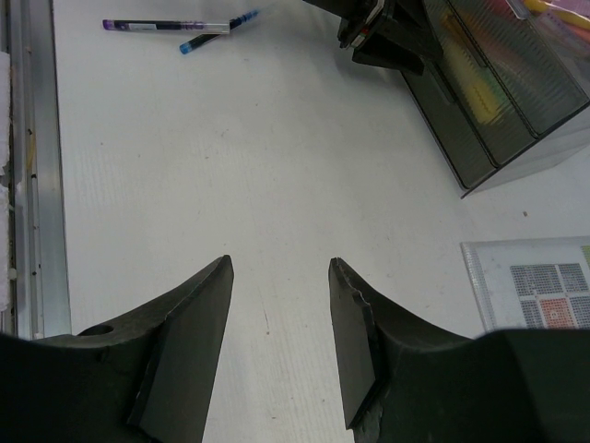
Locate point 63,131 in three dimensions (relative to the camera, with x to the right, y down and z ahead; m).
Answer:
(-0.229, -0.094, 0.351)

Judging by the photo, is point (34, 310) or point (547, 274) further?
point (547, 274)

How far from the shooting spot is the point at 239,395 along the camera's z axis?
29.2 cm

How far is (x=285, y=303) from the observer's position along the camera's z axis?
328 millimetres

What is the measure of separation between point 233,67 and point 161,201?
0.620 feet

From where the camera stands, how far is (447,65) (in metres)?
0.392

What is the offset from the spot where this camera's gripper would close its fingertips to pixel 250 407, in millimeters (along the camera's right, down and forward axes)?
(-30, 129, 141)

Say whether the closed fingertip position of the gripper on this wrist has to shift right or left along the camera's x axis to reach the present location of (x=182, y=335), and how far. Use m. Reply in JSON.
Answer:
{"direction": "left", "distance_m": 0.021}

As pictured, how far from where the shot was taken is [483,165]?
379 mm

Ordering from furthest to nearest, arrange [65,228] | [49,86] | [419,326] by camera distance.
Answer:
[49,86], [65,228], [419,326]

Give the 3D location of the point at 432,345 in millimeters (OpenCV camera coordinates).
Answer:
(25, 21, 64)

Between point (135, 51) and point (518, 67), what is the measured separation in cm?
39.4

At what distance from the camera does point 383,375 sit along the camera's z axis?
2.53 inches

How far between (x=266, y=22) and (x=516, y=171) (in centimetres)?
35.2

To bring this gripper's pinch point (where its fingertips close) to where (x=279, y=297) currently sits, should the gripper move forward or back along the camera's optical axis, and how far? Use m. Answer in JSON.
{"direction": "forward", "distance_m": 0.180}

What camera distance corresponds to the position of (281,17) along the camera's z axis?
46.9 cm

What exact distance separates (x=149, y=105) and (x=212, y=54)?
10.3 cm

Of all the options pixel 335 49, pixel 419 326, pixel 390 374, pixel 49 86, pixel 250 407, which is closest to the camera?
pixel 390 374

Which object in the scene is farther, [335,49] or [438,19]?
[335,49]

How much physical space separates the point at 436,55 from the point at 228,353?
1.194 feet

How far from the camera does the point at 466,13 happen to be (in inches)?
13.88

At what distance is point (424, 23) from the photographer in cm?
36.6

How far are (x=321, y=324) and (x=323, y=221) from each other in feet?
0.336

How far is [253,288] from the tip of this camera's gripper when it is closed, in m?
0.185

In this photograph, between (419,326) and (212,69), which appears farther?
(212,69)

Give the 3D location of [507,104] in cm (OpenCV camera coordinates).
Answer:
(19.9, -11.5, 33.5)

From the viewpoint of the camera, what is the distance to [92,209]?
12.91 inches
